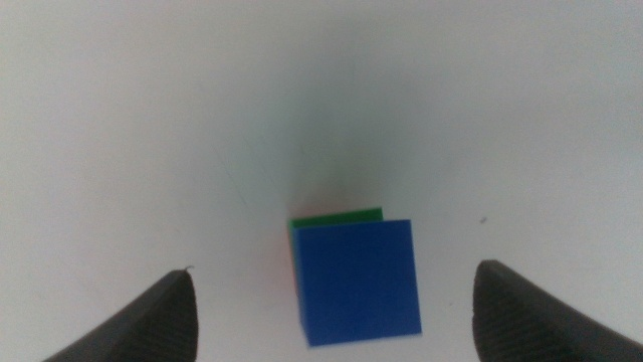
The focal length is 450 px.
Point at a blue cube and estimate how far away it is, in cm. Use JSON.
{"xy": [358, 282], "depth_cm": 21.0}
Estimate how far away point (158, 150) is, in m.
0.314
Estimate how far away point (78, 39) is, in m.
0.310
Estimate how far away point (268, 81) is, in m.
0.325
